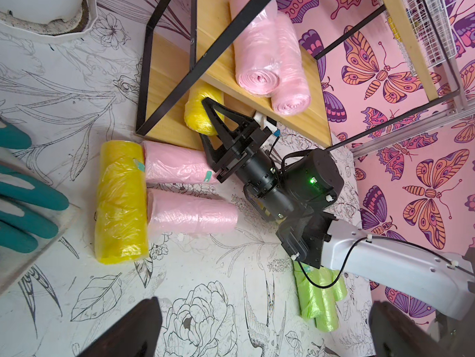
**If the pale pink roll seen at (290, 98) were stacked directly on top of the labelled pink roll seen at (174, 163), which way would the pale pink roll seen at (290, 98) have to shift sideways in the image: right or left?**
Left

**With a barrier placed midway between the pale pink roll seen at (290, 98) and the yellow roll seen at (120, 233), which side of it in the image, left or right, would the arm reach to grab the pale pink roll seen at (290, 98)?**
Right

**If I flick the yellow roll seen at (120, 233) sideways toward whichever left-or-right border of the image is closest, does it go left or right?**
Left

